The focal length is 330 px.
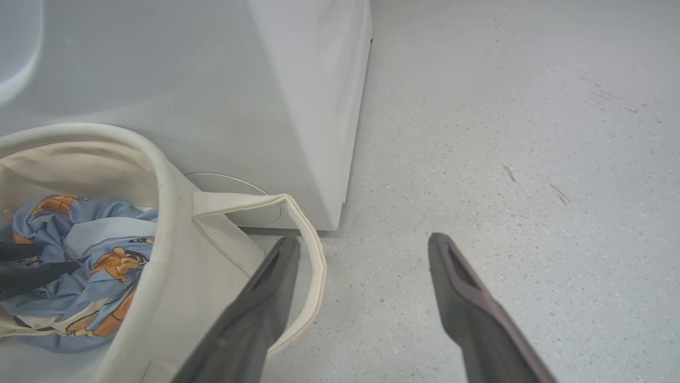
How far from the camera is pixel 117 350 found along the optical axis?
0.163 metres

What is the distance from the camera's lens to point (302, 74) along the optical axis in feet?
0.852

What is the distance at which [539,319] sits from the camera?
0.336 metres

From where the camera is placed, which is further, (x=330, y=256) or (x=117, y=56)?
(x=330, y=256)

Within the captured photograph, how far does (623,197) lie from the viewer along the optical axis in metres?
0.400

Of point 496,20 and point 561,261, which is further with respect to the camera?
point 496,20

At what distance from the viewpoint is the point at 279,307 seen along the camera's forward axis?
0.086 metres

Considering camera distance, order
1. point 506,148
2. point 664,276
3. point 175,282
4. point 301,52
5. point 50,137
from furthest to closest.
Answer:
1. point 506,148
2. point 664,276
3. point 50,137
4. point 301,52
5. point 175,282

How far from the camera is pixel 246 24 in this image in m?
0.189

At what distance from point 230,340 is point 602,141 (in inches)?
22.44

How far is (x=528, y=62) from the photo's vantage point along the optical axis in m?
0.576

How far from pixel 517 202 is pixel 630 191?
0.494 ft

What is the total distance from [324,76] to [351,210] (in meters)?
0.194

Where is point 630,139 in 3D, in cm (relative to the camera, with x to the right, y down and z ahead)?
(42.7, -7.6, 44.7)

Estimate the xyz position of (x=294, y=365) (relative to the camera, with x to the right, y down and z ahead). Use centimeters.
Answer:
(-4.9, 18.7, 35.0)

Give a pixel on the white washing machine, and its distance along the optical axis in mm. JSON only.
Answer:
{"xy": [239, 59], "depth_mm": 210}

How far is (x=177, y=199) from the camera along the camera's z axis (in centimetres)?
22.7

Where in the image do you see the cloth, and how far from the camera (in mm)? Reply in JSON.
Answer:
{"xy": [106, 272], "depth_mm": 261}
